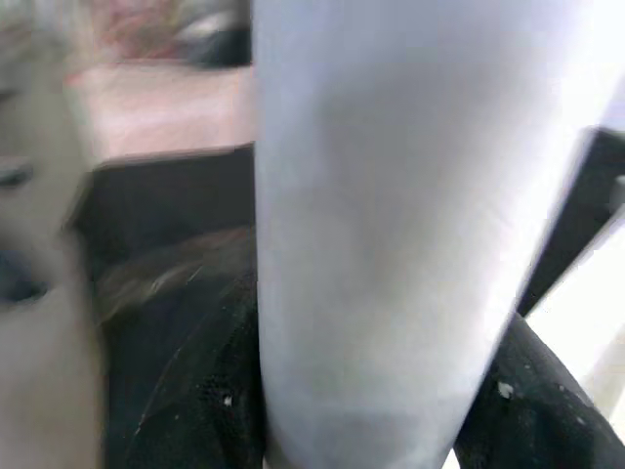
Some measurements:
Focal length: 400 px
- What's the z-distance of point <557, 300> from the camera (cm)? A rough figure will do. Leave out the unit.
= 30
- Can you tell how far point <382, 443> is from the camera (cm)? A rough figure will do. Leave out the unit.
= 6
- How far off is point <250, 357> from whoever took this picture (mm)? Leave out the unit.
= 64
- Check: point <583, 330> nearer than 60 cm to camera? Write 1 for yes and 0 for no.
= 1
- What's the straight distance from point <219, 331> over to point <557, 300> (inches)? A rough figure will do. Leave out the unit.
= 12
